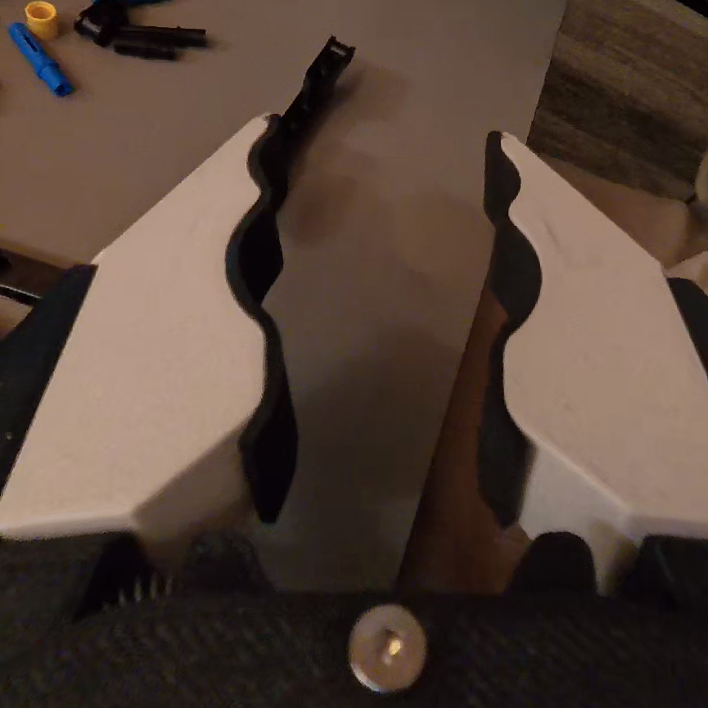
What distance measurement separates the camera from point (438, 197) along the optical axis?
189 mm

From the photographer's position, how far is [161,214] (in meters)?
0.104

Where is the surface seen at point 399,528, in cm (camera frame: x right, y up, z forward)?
(1.1, -3.5, 15.7)

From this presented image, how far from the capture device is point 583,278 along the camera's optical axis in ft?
0.296

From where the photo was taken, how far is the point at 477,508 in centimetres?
16.7

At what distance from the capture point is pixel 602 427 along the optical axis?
7.4 centimetres

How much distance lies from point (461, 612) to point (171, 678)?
22 mm

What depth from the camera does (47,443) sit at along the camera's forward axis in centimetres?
7.6

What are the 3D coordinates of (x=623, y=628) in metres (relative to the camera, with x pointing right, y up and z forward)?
(0.021, -0.020, 0.056)

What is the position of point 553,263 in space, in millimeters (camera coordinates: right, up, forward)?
(29, 14, 93)

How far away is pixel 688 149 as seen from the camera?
123.7cm

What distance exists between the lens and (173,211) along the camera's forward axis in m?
0.105

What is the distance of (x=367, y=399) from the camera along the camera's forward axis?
0.541ft
